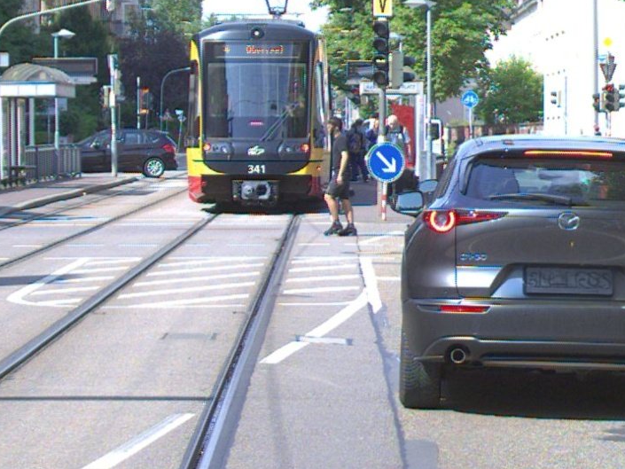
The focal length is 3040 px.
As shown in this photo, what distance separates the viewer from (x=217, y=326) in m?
23.3

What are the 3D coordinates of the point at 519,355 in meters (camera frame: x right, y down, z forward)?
(1.09, 0.63, 15.96)

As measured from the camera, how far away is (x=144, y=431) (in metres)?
15.3

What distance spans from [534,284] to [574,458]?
1.46 m

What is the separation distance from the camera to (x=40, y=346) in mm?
21307

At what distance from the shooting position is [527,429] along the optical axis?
15.8 meters

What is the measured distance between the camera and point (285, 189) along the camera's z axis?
5370 centimetres

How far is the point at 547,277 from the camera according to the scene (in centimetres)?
1610

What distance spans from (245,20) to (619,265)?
4119cm

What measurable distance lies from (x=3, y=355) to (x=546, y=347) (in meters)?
5.54

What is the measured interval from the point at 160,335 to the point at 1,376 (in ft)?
11.5

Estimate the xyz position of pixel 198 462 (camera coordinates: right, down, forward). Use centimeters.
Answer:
(-52, 104, 1404)

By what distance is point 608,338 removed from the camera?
15896mm

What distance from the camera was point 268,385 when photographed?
18.1m

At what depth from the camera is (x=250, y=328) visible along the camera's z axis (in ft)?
76.3

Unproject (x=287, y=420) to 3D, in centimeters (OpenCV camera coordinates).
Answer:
(-13, 97, 1594)

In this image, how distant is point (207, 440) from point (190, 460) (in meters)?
0.88

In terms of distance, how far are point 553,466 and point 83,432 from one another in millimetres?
2594
